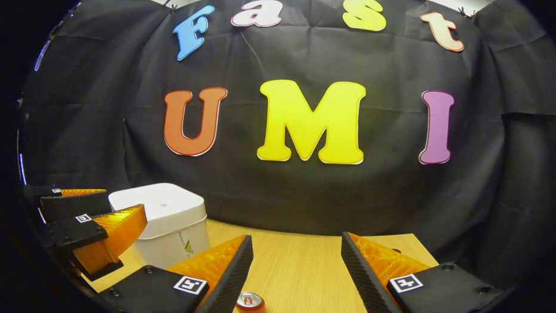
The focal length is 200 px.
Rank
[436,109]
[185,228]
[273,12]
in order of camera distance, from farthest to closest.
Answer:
[273,12] > [436,109] > [185,228]

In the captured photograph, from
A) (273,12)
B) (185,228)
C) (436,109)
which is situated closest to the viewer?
(185,228)

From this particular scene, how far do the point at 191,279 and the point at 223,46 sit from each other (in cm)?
91.3

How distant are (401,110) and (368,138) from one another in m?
0.181

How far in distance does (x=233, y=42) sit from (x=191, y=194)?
0.720 meters

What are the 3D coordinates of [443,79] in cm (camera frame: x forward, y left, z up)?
(50.6, -67.0, 36.5)

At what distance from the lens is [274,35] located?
0.672 meters

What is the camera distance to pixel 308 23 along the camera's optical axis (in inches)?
25.86

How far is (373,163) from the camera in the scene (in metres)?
0.601

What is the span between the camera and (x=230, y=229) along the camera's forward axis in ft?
2.378

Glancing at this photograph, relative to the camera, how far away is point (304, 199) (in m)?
0.675

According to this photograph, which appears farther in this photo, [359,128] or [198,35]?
[198,35]

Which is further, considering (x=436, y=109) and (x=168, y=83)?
(x=168, y=83)

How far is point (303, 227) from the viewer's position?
2.328 ft

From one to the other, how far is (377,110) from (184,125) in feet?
2.501

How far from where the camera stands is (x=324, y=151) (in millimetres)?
635

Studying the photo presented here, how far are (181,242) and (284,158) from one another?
0.450 meters

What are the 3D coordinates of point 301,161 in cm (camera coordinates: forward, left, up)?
(65.5, -8.1, -1.9)

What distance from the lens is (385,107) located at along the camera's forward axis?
58.3cm

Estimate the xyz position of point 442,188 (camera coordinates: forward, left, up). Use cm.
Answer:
(54.2, -63.9, -15.0)

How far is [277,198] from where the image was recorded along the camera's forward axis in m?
0.693

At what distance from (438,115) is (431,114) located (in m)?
0.037

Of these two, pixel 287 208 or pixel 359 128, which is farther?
pixel 287 208
